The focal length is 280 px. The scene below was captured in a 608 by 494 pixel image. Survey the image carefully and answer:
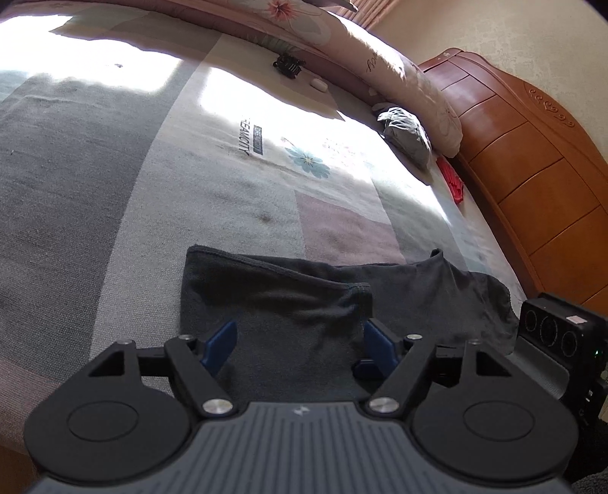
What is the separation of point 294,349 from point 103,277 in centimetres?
14.9

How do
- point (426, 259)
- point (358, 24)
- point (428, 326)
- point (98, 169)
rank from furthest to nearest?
1. point (358, 24)
2. point (426, 259)
3. point (428, 326)
4. point (98, 169)

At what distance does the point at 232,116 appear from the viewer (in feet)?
1.173

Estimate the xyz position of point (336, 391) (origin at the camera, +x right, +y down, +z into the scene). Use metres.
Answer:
(0.028, 0.106, 0.205)

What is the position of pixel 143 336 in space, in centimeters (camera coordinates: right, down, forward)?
(-10.2, 5.2, 15.8)

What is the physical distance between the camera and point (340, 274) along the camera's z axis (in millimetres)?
272

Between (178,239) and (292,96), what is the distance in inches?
18.01

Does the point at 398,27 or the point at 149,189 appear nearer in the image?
the point at 149,189

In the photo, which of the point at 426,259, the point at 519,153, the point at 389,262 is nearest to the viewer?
the point at 389,262

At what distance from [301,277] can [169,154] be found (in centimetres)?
18.1

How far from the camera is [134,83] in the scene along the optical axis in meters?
0.285

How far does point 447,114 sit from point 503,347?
929 millimetres

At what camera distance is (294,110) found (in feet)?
1.597

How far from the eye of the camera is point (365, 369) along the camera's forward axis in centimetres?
21.9

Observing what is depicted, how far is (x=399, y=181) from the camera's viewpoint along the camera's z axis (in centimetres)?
56.0

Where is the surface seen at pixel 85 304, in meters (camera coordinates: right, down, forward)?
(-0.141, 0.031, 0.144)

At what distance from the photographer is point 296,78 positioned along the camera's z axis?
63.3 centimetres

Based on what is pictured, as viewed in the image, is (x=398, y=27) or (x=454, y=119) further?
(x=398, y=27)

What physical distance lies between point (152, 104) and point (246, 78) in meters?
0.261

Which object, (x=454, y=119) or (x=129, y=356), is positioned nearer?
(x=129, y=356)

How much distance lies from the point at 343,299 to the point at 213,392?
0.618 feet

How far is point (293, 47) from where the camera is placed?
0.676m

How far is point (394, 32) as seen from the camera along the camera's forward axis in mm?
1802
